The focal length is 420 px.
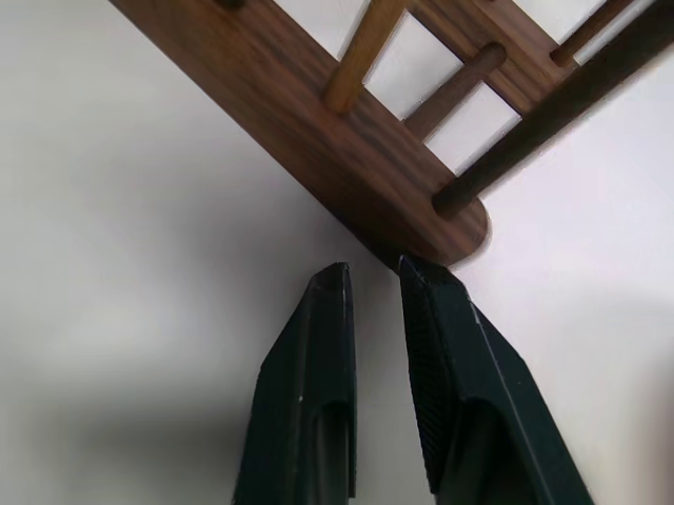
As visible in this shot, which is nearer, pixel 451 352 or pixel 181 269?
pixel 451 352

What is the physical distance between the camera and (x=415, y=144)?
0.10 meters

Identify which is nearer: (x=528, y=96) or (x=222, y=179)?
(x=222, y=179)

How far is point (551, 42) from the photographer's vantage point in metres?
0.17

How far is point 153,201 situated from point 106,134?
0.02 m

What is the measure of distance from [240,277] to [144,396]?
33 mm

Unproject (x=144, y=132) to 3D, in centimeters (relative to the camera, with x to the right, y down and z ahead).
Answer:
(-4.9, -3.1, 10.8)

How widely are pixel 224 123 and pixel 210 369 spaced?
6.6cm

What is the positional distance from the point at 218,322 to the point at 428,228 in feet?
0.18

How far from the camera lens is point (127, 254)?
9.6 centimetres

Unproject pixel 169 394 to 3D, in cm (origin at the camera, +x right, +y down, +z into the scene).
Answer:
(-3.5, 3.0, 8.8)

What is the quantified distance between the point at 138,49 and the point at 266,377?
4.05 inches

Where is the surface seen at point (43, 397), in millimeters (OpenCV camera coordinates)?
(-57, 29, 81)

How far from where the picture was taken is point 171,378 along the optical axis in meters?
0.09

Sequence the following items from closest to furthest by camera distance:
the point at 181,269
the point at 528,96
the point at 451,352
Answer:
the point at 451,352 < the point at 181,269 < the point at 528,96

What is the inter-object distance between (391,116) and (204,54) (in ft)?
0.17

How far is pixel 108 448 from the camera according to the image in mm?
80

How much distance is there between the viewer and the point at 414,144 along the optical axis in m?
0.10

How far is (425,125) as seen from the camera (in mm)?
125

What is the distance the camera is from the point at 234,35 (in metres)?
0.10

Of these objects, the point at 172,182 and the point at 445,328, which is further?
the point at 172,182

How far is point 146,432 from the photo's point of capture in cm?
8.4

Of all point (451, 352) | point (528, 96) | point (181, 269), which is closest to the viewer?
point (451, 352)
